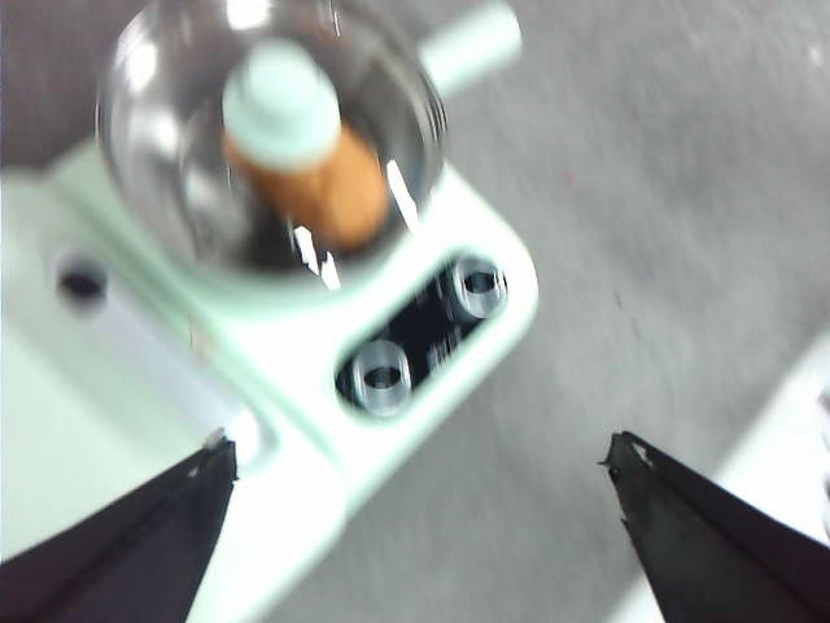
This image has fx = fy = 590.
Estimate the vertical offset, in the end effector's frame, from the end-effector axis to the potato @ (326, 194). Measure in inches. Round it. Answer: Move the gripper 1 in up.
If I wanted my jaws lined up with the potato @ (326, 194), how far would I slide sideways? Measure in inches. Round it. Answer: Looks like 2 in left.
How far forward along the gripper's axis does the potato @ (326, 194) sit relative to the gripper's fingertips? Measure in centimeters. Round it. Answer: 18 cm or so.
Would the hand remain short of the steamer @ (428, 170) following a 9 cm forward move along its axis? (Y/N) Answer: Y
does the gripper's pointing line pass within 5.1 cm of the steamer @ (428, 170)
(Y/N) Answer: Y
